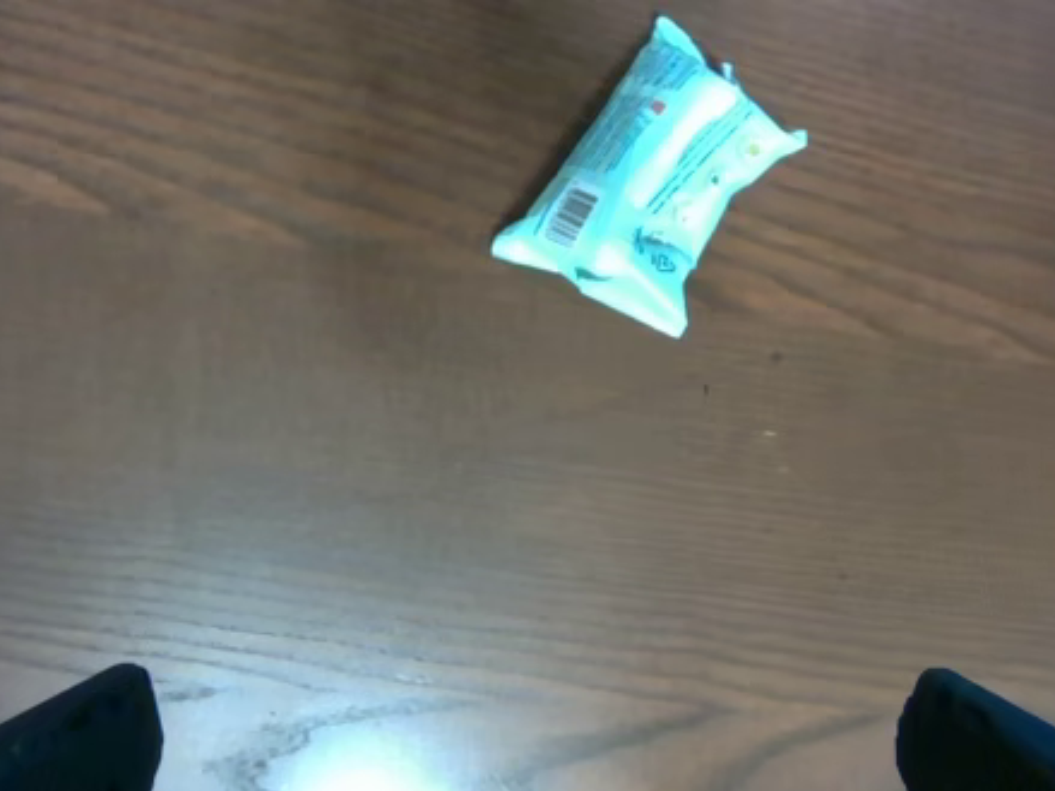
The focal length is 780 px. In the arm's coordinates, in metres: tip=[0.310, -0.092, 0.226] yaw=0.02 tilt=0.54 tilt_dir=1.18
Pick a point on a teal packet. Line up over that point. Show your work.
Teal packet: pixel (652, 174)
Where the gripper would land: (389, 532)
Gap right in the picture ≈ 0.101 m
Gap up in the picture ≈ 0.147 m
Picture right, in the arm's axes = (cos(yaw), sin(yaw)) = (cos(0.02), sin(0.02)) = (1.000, 0.020)
Picture up, in the arm's axes = (-sin(yaw), cos(yaw)) = (-0.020, 1.000)
Move = gap right * picture right + gap up * picture up = 0.101 * (1.000, 0.020) + 0.147 * (-0.020, 1.000) = (0.098, 0.149) m
New position = tip + move = (0.310, -0.092) + (0.098, 0.149) = (0.408, 0.057) m
Distance to move = sqrt(0.098^2 + 0.149^2) = 0.178 m
Lined up before moving (within 0.02 m)? 0.178 >= 0.02, so no
